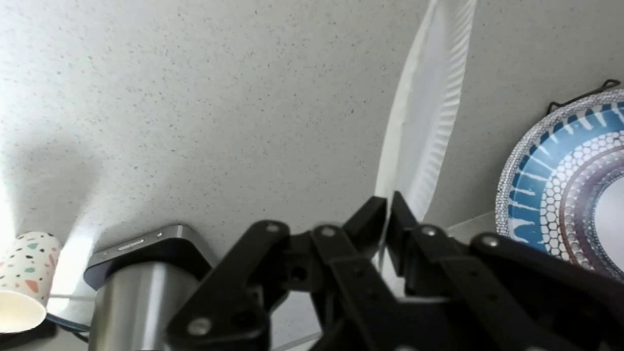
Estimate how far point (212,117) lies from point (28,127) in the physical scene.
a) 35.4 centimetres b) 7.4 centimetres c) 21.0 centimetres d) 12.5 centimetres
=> c
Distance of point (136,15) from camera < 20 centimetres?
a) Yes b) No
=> b
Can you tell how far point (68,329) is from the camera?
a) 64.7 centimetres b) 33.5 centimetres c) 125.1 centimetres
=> a
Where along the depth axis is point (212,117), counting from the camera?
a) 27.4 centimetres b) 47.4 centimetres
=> b
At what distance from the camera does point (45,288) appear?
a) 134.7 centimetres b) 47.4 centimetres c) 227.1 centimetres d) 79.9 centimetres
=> b
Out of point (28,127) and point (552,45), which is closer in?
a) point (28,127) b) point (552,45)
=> a
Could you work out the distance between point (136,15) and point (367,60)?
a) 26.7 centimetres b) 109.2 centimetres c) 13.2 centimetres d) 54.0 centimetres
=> a
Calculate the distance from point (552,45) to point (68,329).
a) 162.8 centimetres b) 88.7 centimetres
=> b
